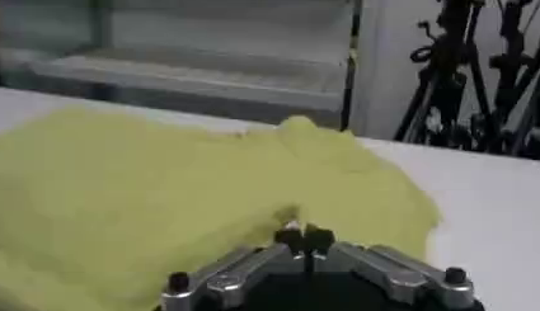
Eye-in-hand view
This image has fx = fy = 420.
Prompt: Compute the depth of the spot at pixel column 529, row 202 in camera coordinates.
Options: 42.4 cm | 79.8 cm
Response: 42.4 cm

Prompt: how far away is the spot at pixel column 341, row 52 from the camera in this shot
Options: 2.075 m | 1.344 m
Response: 1.344 m

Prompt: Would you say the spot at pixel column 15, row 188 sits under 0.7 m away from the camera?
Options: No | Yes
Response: Yes

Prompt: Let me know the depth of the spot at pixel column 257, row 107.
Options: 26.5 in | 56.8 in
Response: 56.8 in

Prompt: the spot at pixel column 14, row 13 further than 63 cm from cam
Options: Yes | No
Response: Yes

